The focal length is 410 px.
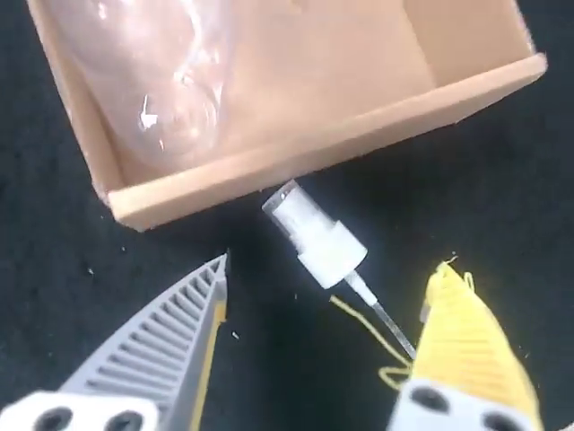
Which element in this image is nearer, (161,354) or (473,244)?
(161,354)

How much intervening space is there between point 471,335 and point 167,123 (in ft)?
0.447

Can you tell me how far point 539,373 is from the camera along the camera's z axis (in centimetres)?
18.8

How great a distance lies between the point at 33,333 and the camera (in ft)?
0.499

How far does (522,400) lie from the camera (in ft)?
0.259

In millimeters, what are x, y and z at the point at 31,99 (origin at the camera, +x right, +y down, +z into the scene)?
(-100, -46, 168)

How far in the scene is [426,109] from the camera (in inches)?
5.16

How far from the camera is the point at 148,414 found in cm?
7.1

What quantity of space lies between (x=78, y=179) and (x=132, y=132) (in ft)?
0.093

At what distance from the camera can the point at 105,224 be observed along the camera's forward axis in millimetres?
164

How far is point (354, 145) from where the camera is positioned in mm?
147

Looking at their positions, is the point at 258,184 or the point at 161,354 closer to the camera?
the point at 161,354

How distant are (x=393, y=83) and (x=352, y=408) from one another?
147 mm

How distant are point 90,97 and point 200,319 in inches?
4.07

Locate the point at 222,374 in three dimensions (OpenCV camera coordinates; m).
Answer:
(-0.021, 0.065, 0.162)

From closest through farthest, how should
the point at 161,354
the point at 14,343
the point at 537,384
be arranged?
the point at 161,354
the point at 14,343
the point at 537,384

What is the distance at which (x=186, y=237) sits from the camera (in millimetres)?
169

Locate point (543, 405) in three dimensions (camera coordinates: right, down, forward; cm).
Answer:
(12.2, 8.8, 18.5)

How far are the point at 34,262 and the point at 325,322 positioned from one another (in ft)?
0.385

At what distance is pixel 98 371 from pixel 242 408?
91 mm

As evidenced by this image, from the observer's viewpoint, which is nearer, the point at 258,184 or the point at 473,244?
the point at 258,184

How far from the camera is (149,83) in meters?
0.173

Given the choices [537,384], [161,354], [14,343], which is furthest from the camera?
[537,384]
